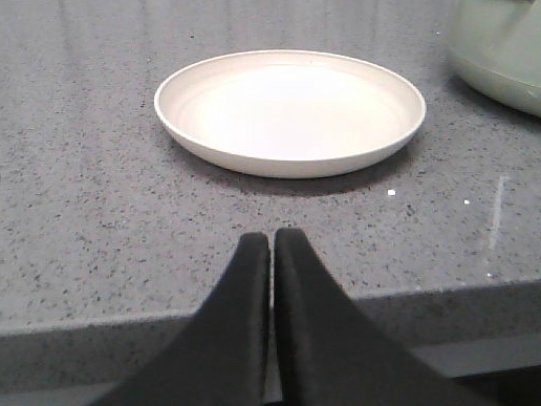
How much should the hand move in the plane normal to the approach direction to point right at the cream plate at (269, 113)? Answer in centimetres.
0.6 cm right / 6.1 cm down.
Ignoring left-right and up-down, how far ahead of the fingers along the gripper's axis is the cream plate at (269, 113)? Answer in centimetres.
About 27.7 cm.
